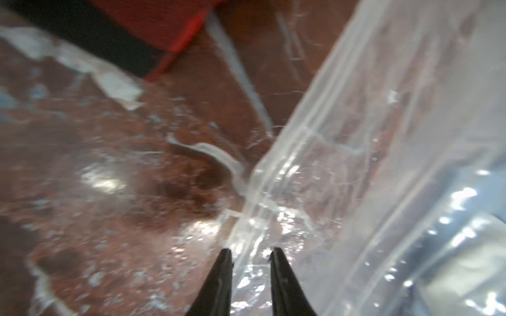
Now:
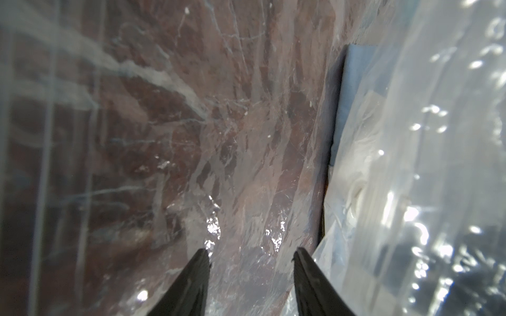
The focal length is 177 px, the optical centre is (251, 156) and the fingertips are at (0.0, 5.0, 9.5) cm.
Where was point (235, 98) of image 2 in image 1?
[334, 218]
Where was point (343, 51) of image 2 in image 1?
[446, 172]
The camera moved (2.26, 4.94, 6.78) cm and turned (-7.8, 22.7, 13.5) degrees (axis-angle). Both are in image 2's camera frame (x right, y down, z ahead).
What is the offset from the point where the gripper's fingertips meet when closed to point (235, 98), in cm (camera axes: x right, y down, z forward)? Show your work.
Same point in image 1: (334, 218)
Lens distortion: small, but non-square pixels can throw off triangulation
Estimated depth ≈ 10.5 cm
Right of the camera ≈ -1.0 cm
Down from the camera ≈ -3.2 cm
Offset = (right, down, depth) - fingertips = (-1.0, -3.2, 10.5) - (0.0, 5.0, 9.5) = (-1.0, -8.2, 1.0) cm
Between the fingers? no
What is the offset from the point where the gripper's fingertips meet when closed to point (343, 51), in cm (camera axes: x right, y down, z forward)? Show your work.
Same point in image 1: (446, 172)
Lens distortion: small, but non-square pixels can throw off triangulation
Estimated depth ≈ 19.4 cm
Right of the camera ≈ 10.1 cm
Down from the camera ≈ -10.8 cm
Offset = (right, down, depth) - fingertips = (10.1, -10.8, 19.4) - (0.0, 5.0, 9.5) = (10.1, -15.8, 9.9) cm
Between the fingers? no
